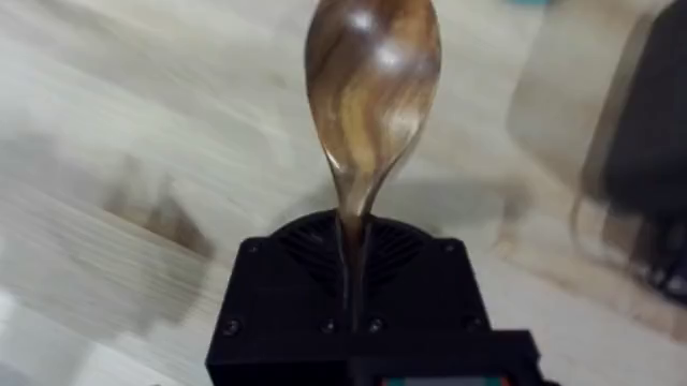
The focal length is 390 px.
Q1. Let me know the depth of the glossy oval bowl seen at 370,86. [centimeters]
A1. 17.9 cm.

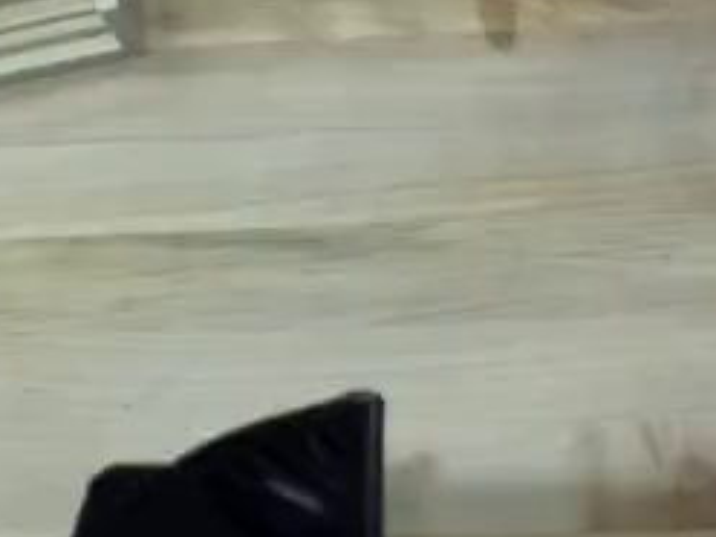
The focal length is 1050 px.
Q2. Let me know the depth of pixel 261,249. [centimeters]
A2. 47.9 cm.

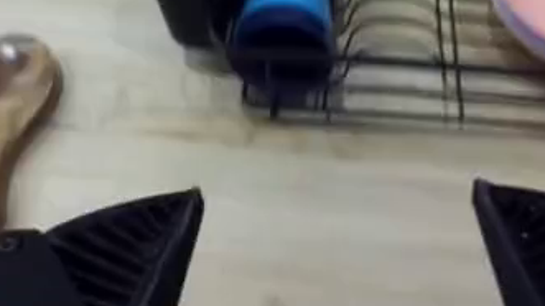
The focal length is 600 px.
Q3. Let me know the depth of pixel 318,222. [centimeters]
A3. 44.0 cm.

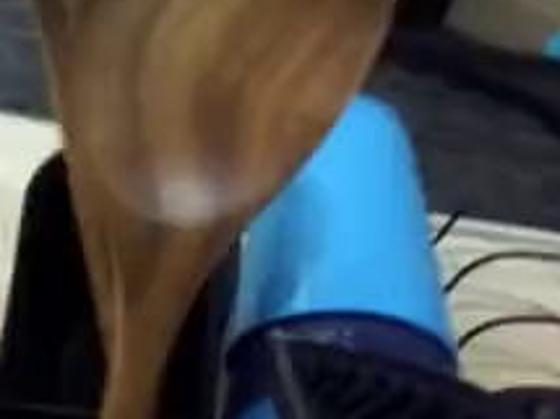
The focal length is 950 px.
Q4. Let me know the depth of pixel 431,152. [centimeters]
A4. 171.1 cm.

